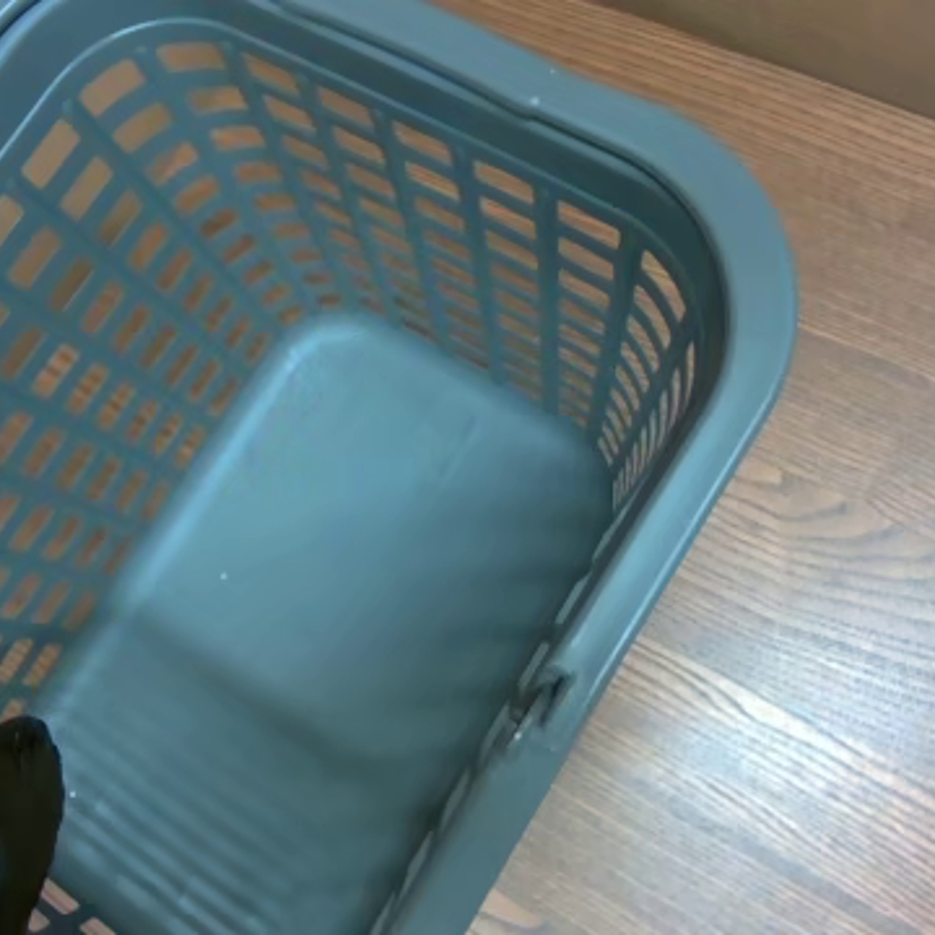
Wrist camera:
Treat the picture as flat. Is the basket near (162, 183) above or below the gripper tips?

above

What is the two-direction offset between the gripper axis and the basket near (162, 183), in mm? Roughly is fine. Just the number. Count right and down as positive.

[-142, -24]

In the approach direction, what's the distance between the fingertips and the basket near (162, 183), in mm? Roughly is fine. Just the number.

305

